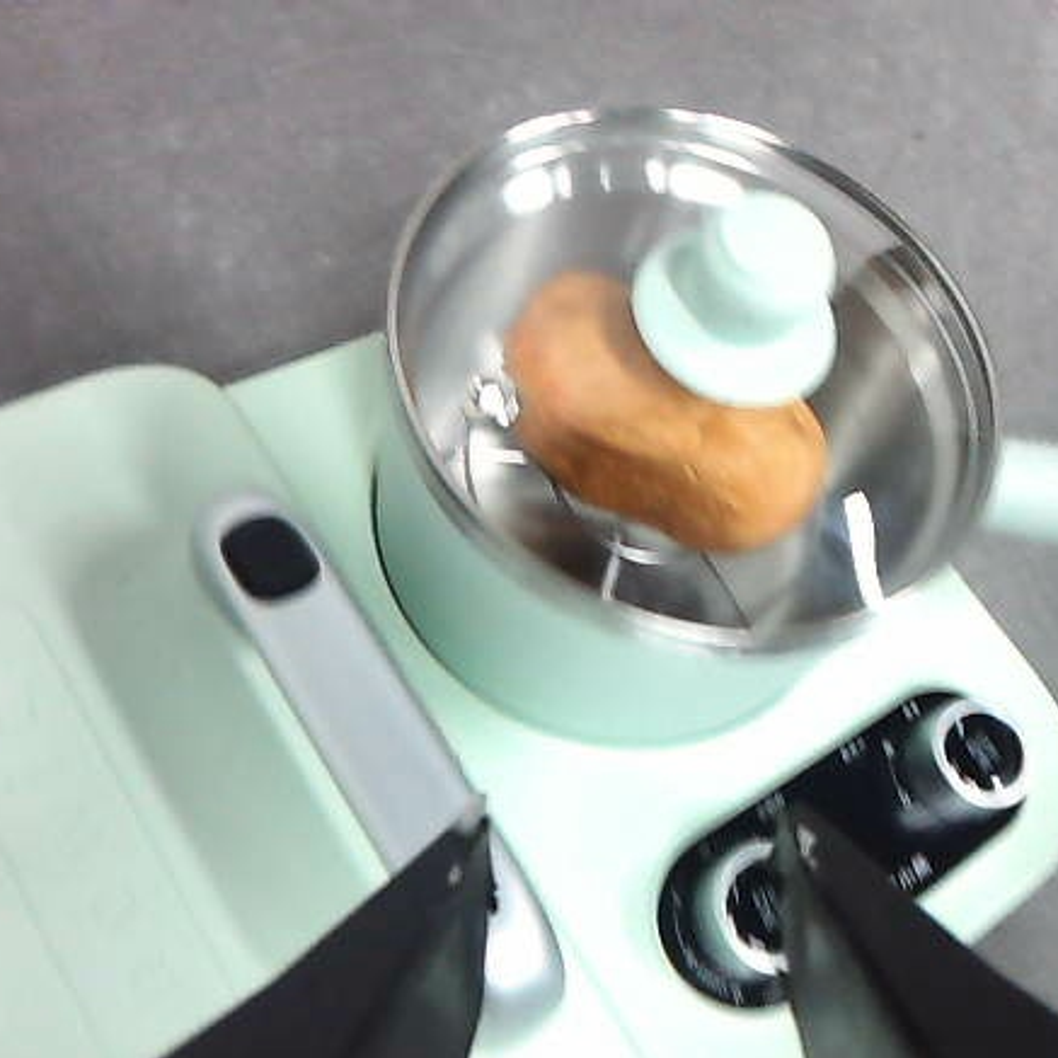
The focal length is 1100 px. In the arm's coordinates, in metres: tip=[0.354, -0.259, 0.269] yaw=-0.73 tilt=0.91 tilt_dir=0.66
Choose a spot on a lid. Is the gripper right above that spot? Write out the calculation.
Lid: pixel (778, 284)
Going straight down, the gripper lands at: (513, 1029)
Error right in the picture ~ 0.041 m
Error up in the picture ~ 0.140 m
Picture right, in the arm's axes = (cos(yaw), sin(yaw)) = (cos(-0.73), sin(-0.73)) = (0.745, -0.667)
Picture up, in the arm's axes = (-sin(yaw), cos(yaw)) = (0.667, 0.745)
Move = error right * picture right + error up * picture up = 0.041 * (0.745, -0.667) + 0.140 * (0.667, 0.745) = (0.124, 0.077) m
Target = tip + move = (0.354, -0.259) + (0.124, 0.077) = (0.478, -0.182) m
Distance to move = sqrt(0.124**2 + 0.077**2) = 0.146 m
Lined up (within 0.02 m)? 0.146 >= 0.02, so no
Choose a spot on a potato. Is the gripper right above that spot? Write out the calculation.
Potato: pixel (713, 473)
Going straight down, the gripper lands at: (513, 1029)
Error right in the picture ~ 0.040 m
Error up in the picture ~ 0.125 m
Picture right, in the arm's axes = (cos(yaw), sin(yaw)) = (cos(-0.73), sin(-0.73)) = (0.745, -0.667)
Picture up, in the arm's axes = (-sin(yaw), cos(yaw)) = (0.667, 0.745)
Move = error right * picture right + error up * picture up = 0.040 * (0.745, -0.667) + 0.125 * (0.667, 0.745) = (0.113, 0.066) m
Target = tip + move = (0.354, -0.259) + (0.113, 0.066) = (0.467, -0.193) m
Distance to move = sqrt(0.113**2 + 0.066**2) = 0.131 m
Lined up (within 0.02 m)? 0.131 >= 0.02, so no
